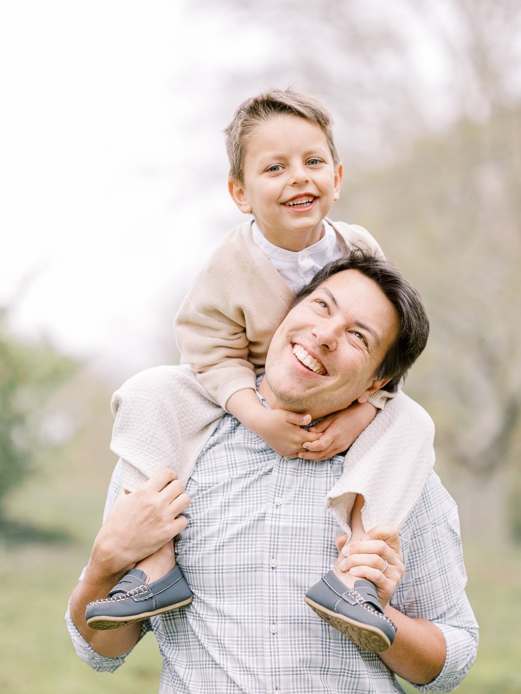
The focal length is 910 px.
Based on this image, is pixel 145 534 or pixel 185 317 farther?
pixel 185 317

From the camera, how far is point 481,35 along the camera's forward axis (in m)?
12.3

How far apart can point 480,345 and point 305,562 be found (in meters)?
12.8

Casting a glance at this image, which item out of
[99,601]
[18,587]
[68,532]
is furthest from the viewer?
[68,532]

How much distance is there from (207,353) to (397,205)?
11922mm

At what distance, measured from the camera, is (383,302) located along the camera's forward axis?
228 cm

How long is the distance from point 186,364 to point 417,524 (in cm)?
76

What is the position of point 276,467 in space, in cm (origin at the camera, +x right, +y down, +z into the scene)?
(4, 30, 227)

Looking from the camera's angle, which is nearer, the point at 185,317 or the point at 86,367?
the point at 185,317

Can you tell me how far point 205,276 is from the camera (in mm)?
2540

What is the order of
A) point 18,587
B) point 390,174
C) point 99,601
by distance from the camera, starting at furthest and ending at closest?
1. point 390,174
2. point 18,587
3. point 99,601

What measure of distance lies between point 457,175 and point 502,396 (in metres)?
3.67

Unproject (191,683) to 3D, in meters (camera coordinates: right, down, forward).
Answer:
(-0.16, 0.78, 2.11)

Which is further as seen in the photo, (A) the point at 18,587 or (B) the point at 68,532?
(B) the point at 68,532

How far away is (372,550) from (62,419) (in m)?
9.16

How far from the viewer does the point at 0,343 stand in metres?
9.41

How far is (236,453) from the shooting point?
2.32m

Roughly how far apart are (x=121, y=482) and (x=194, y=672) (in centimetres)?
50

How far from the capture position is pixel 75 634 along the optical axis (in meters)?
2.31

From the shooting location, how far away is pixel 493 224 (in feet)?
47.5

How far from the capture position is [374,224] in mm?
14281

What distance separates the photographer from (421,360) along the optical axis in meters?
15.2

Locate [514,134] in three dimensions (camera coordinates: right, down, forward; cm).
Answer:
(360, -302, 1288)
